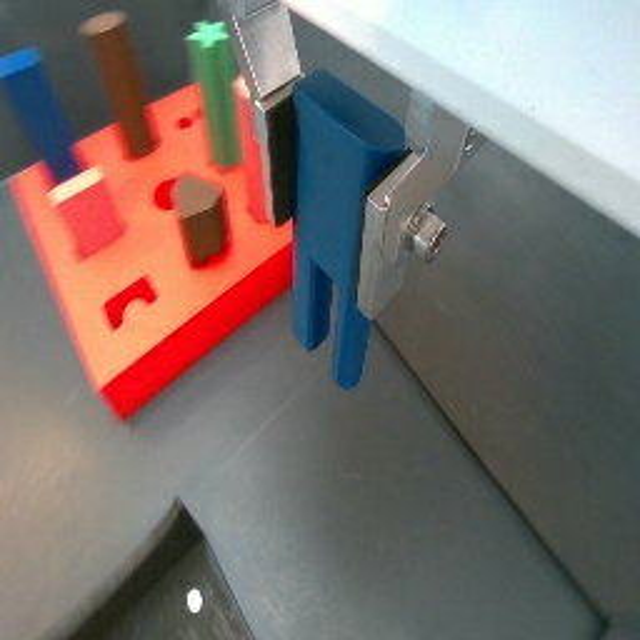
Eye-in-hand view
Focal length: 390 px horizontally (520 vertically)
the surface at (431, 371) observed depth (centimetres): 35.0
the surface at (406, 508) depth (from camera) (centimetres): 31.5
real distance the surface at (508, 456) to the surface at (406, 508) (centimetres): 8.9
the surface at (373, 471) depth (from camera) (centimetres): 32.8
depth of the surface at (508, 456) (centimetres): 31.3
